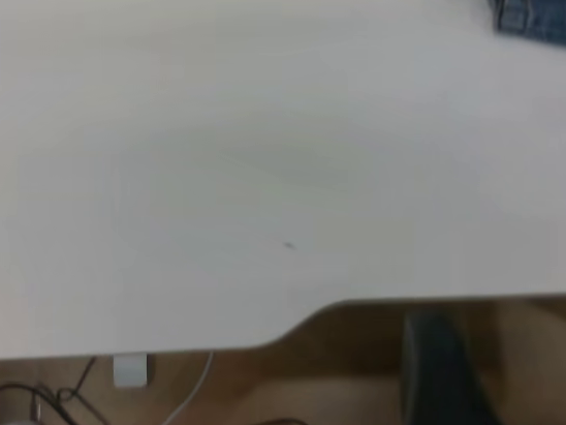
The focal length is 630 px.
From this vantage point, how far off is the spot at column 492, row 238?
Roughly 328 mm
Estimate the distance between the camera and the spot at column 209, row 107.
Roughly 356 mm
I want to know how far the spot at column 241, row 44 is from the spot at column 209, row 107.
Roughly 43 mm
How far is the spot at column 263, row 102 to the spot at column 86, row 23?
Roughly 115 mm
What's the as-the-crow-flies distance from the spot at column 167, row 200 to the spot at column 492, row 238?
Roughly 171 mm
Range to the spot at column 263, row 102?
Roughly 355 mm
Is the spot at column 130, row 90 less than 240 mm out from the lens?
No
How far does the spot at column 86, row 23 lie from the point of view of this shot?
Roughly 371 mm
